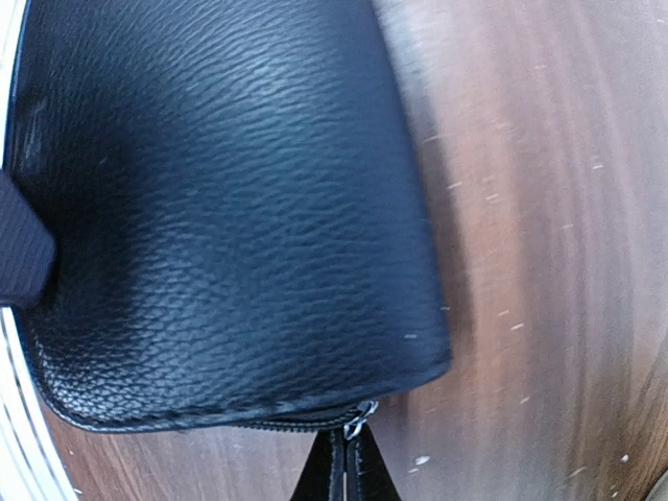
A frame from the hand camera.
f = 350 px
The point at <594, 216> closer than 20 centimetres to the lens? Answer yes or no.
=> Yes.
Between the point at <402, 299> and the point at <594, 216>, what's the distance in cm? Round it. Don't use digits.
=> Seven centimetres.
Which of these two is further from the camera: the point at <449, 403>, the point at <402, 299>?
=> The point at <449, 403>.
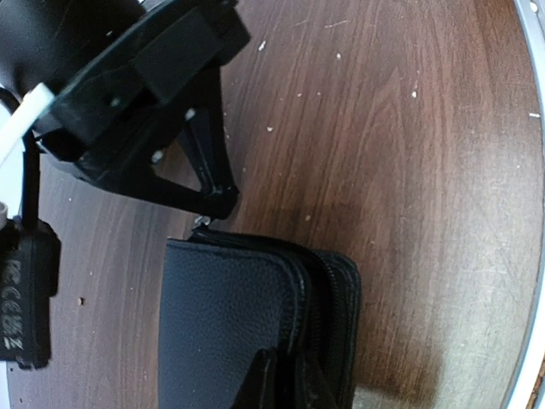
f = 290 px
The point at <503, 300> closer than 20 centimetres to the lens? Answer yes or no.
=> Yes.
Between the point at <59, 89> and the point at <299, 289>, what's the distance in cm? Round it. Don't use digits.
=> Ten centimetres.
Which of these two is further from the camera: the point at <59, 89>, the point at <427, 325>?
=> The point at <427, 325>.
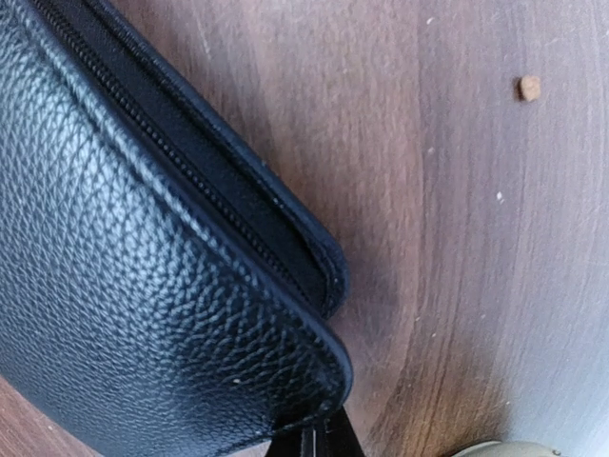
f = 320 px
The point at <533, 258> closer than 4.8 centimetres to the lens? Answer yes or no.
=> No.
Between the point at <122, 368> and the point at <418, 299>, what's the distance in cm? Round it. Don't use digits.
=> Nine centimetres.
Which of these two is further from the camera: the point at <122, 368>, the point at <503, 383>?
=> The point at <503, 383>.
